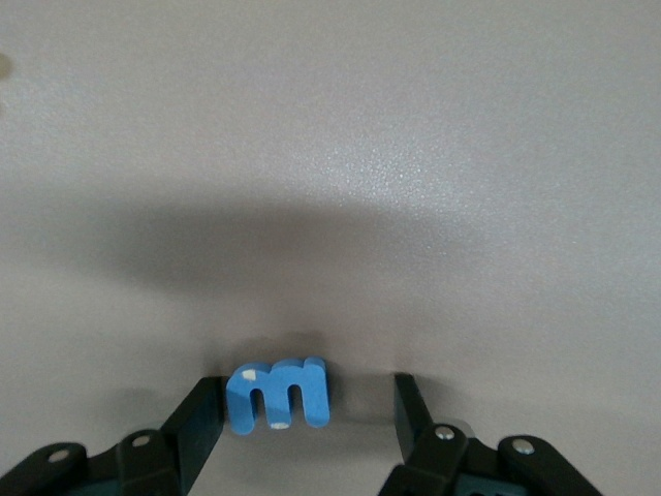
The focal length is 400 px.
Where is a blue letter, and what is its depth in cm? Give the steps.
Pixel: (274, 381)
Endpoints: (274, 365), (280, 428)
Apparent span = sqrt((280 - 274)^2 + (428 - 365)^2) = 63 px
Physical span ≈ 2.3 cm
Depth = focal length * physical span / apparent span = 400 * 2.3 / 63 = 14.6 cm
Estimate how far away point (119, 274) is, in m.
0.144
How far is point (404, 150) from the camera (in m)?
0.141
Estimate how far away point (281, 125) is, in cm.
14.0
